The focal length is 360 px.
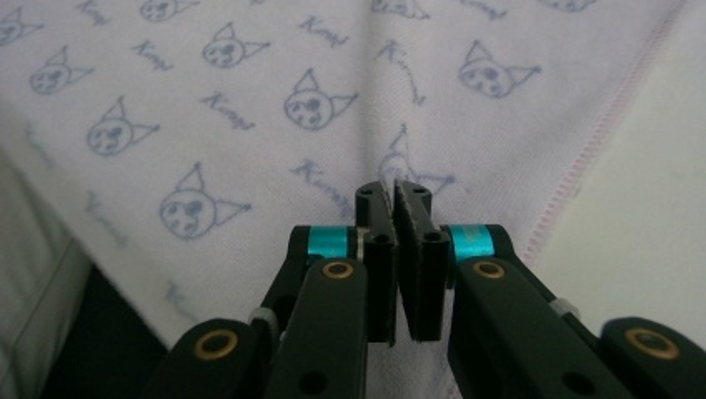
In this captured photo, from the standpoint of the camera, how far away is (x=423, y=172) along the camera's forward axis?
0.104 m

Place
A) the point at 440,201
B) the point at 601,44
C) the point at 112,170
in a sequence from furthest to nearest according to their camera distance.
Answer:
the point at 601,44 > the point at 112,170 > the point at 440,201

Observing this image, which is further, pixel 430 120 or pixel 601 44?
pixel 601 44

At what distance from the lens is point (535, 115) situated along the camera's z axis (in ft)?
0.414

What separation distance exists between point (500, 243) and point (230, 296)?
6.7cm

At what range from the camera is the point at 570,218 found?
111mm

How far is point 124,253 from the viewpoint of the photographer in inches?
3.97

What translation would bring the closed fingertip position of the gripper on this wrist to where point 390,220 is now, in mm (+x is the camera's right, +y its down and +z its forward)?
(0, -2, -28)

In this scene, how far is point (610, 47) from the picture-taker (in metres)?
0.142

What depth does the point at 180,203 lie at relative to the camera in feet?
0.357

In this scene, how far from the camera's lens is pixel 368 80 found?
0.432ft

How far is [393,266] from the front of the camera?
0.253 ft

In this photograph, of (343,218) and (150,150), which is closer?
(343,218)

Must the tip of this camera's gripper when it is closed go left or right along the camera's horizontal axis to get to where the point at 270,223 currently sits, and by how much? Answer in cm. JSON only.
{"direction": "left", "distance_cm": 3.2}

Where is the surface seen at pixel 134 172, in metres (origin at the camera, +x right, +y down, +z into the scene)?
(-0.073, -0.009, 0.120)

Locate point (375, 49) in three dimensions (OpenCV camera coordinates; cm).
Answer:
(0.9, -5.8, 14.0)

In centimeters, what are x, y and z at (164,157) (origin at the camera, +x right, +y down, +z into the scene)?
(-6.5, -1.4, 12.3)

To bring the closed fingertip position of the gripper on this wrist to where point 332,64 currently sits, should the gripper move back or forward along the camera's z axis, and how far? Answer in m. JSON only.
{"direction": "forward", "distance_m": 0.032}

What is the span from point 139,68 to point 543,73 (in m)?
0.169

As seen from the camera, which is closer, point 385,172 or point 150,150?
point 385,172

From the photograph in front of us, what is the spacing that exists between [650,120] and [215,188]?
148mm

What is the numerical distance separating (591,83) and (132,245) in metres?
0.165

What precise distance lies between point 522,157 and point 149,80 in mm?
152

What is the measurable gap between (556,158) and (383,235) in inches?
3.00

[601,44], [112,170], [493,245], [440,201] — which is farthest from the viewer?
[601,44]

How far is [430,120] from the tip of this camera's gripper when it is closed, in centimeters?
3.6

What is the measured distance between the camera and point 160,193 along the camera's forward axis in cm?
11.2
